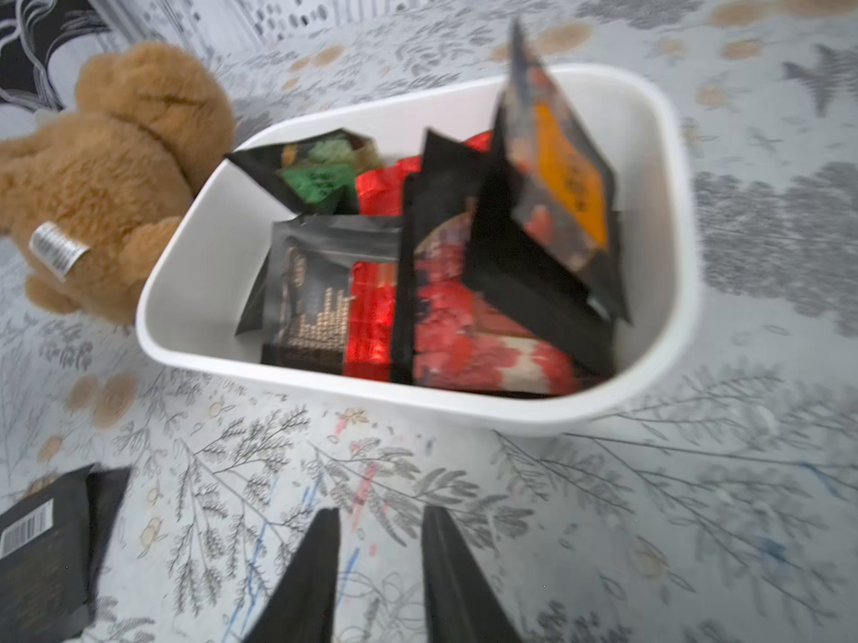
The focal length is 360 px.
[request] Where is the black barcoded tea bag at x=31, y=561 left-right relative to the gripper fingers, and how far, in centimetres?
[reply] Left 19.8 cm
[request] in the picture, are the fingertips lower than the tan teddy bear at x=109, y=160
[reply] Yep
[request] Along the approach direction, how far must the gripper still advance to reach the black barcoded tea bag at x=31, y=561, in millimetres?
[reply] Around 61 mm
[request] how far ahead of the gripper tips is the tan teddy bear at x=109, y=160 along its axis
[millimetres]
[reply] Around 190 mm
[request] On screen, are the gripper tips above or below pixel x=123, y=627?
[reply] Above
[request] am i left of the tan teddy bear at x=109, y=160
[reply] Nope
